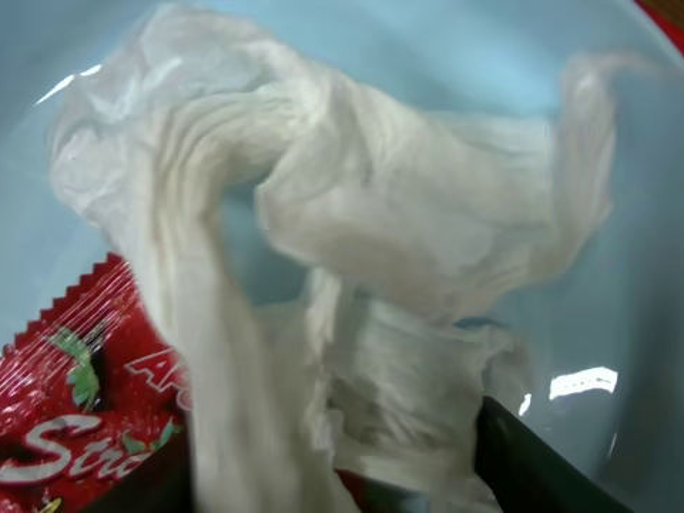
Distance from the red wrapper @ x=33, y=413 to the surface at x=298, y=175? Report lengths in m. Around 0.072 m.
Where along the depth axis is the surface at x=358, y=289, counting from the camera? Report lengths in m. Depth: 0.082 m.
Quick one: depth of the red wrapper @ x=33, y=413? Report lengths in m. The camera is 0.093 m from the red wrapper @ x=33, y=413.
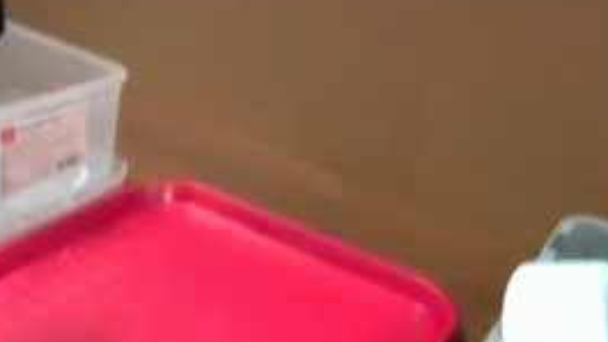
Distance from the surface at x=478, y=221 to the surface at x=212, y=35? Report lengths in m. Around 0.334 m.
Where along the depth axis is the surface at x=212, y=35, counting from the camera? Report lengths in m. Depth: 0.785 m.
Quick one: depth of the surface at x=478, y=221? Report lengths in m. The camera is 0.675 m from the surface at x=478, y=221.
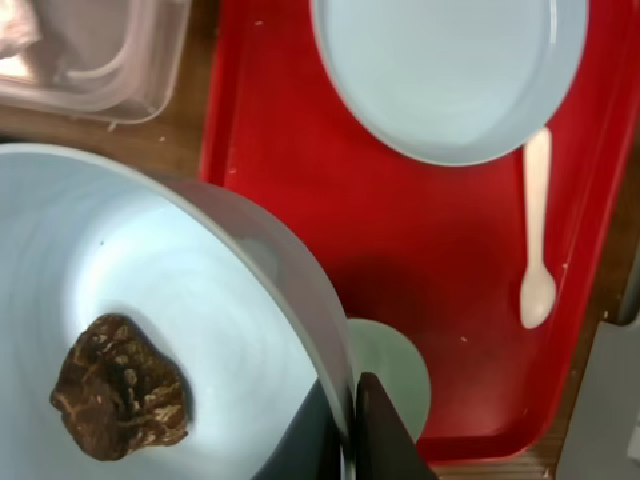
Distance from the small pale blue bowl @ x=71, y=254 to the surface at x=98, y=412? Report lengths in m. Around 0.044 m.
Where along the depth axis is the small pale blue bowl @ x=71, y=254, counting from the camera? Report lengths in m. Depth: 0.125 m.
Quick one: depth of the surface at x=415, y=103? Report lengths in m. The camera is 0.273 m from the surface at x=415, y=103.
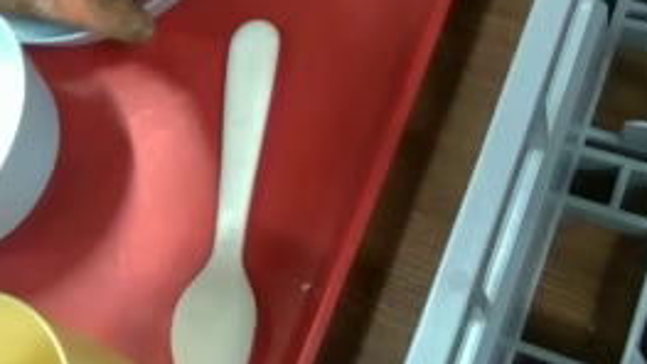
Distance from the surface at x=222, y=229 to the surface at x=198, y=220? Report lengths in m. Around 0.015 m.
Where along the depth axis is the surface at x=170, y=333, counting from the camera? Report lengths in m. Depth: 0.312 m.
Quick one: depth of the surface at x=217, y=274? Report lengths in m. The camera is 0.308 m from the surface at x=217, y=274.
